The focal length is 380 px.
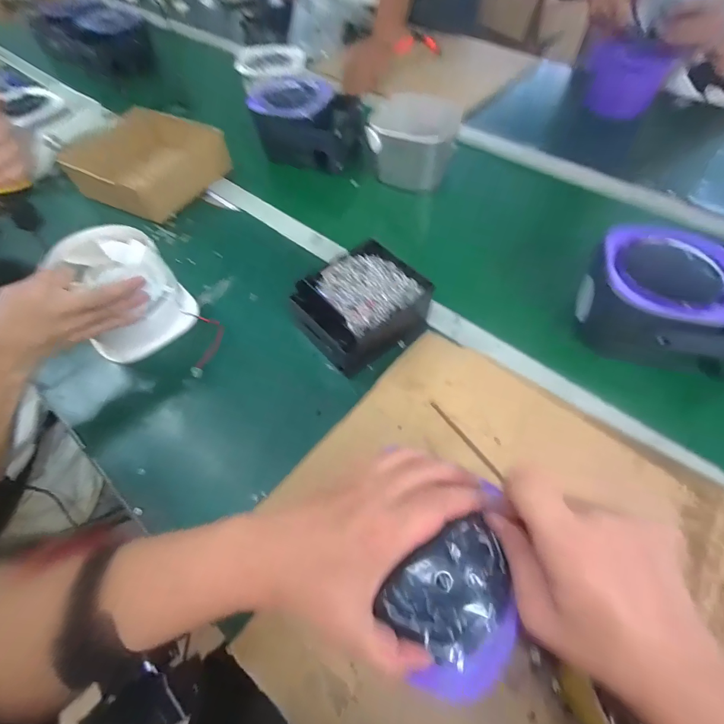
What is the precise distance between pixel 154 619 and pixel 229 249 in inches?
20.59

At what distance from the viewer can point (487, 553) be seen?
0.255m

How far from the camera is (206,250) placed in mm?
623

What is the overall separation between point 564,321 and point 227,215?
0.707 meters

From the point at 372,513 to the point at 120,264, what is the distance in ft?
1.522

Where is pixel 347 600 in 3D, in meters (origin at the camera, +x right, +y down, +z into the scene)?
(-0.008, 0.139, 0.225)

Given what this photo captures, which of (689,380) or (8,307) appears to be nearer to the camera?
(8,307)

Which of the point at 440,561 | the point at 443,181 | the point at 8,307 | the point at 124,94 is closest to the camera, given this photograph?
the point at 440,561

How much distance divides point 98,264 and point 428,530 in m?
0.501

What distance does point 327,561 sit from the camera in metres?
0.229

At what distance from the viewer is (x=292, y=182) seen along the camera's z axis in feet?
2.609

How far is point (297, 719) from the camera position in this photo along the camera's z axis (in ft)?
0.978

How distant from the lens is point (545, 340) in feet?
2.798

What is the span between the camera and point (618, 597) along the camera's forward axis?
19.8cm

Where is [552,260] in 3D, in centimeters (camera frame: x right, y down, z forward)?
(40.9, -21.7, 82.5)

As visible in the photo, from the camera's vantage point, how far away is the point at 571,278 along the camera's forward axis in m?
0.809

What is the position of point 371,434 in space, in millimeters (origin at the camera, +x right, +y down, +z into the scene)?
(10, 80, 424)

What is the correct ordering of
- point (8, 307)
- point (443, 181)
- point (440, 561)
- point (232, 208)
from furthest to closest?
1. point (443, 181)
2. point (232, 208)
3. point (8, 307)
4. point (440, 561)

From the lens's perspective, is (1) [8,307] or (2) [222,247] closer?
(1) [8,307]

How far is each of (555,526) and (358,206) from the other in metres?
0.723

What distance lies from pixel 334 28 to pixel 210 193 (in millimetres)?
700

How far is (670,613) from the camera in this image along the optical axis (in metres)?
0.200

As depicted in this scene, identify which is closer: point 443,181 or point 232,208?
point 232,208
